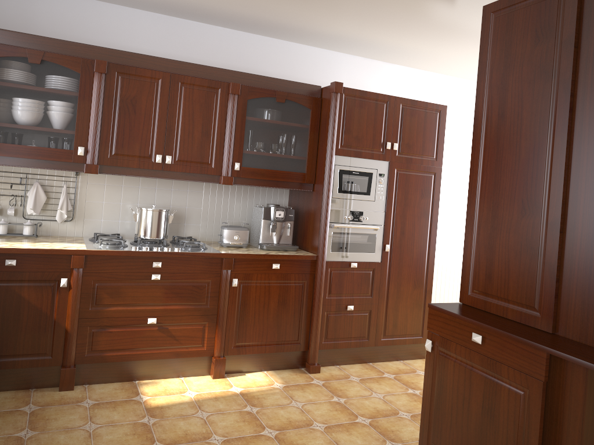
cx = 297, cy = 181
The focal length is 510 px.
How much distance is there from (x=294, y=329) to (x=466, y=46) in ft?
8.01

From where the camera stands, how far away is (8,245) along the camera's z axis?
2.86 metres

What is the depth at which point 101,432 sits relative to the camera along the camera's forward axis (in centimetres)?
250

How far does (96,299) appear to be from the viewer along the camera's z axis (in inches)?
119

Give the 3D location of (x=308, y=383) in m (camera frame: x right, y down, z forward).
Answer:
(0.08, 1.32, 3.36)

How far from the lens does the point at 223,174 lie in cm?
344

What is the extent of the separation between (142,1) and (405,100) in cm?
201

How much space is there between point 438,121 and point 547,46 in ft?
6.55

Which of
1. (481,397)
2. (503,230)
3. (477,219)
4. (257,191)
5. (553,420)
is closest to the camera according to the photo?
(553,420)

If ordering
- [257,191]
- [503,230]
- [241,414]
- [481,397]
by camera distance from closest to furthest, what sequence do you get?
[481,397] < [503,230] < [241,414] < [257,191]

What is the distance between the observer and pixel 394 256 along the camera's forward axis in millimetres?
3906

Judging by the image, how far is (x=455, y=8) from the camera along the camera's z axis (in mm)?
3122

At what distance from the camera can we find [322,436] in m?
2.65

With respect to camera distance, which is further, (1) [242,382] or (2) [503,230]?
(1) [242,382]

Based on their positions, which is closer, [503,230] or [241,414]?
[503,230]

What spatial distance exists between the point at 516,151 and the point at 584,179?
323 millimetres

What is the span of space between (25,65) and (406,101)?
102 inches

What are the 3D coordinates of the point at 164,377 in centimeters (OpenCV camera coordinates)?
(-83, 124, 323)

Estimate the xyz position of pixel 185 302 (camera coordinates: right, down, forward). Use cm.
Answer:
(-71, 77, 325)

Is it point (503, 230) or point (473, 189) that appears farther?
point (473, 189)

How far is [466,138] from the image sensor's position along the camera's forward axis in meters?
4.92

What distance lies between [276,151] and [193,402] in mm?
1687

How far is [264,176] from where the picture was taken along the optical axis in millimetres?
3577
